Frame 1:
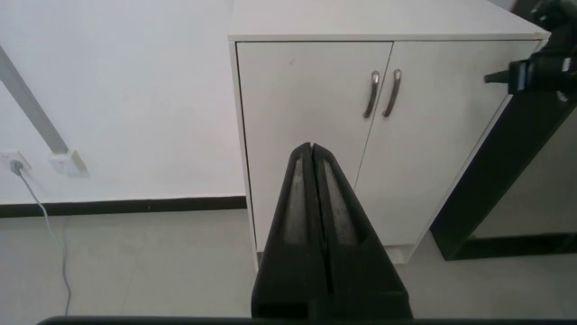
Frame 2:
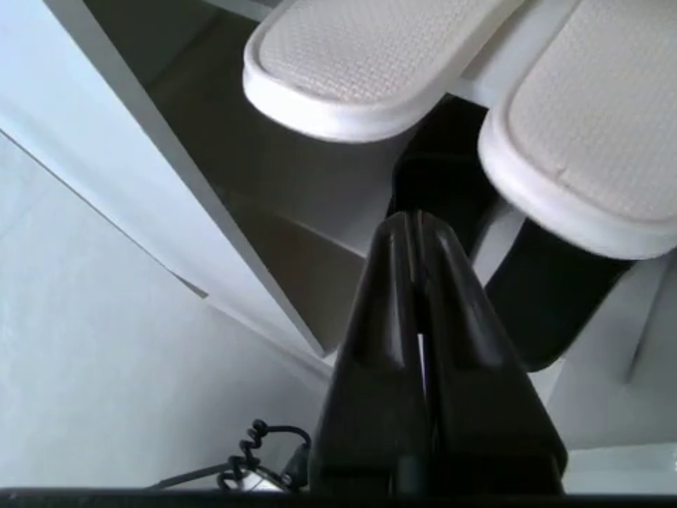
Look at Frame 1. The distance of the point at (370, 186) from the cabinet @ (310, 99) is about 30.4 centimetres.
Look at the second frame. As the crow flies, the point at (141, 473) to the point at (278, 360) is 26.3 centimetres.
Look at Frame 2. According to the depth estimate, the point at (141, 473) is 72.6 centimetres from the camera.
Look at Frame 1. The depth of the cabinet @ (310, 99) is 51.6 centimetres.
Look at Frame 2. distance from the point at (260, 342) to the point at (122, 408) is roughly 24.4 centimetres
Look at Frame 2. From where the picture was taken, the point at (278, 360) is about 74.0 centimetres away.
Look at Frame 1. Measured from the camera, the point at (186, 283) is 97.1 centimetres away.
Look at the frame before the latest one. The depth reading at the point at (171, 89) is 79.2 centimetres.
